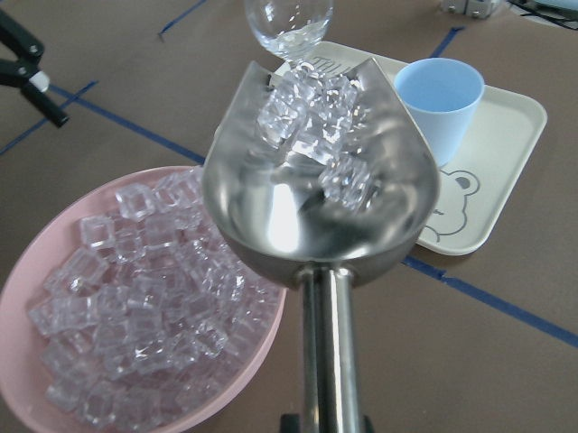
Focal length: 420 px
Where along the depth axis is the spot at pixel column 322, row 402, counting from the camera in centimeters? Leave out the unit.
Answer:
10.2
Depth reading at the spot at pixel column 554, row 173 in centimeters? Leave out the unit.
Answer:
40.1
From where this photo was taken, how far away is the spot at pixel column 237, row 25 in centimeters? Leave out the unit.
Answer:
62.9
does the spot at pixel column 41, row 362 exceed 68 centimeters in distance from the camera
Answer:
No
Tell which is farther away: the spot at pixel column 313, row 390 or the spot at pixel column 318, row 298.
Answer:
spot at pixel column 318, row 298
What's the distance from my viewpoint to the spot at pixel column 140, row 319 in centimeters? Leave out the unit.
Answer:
30.4
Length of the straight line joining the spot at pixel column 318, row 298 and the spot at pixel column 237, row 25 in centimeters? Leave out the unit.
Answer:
59.4
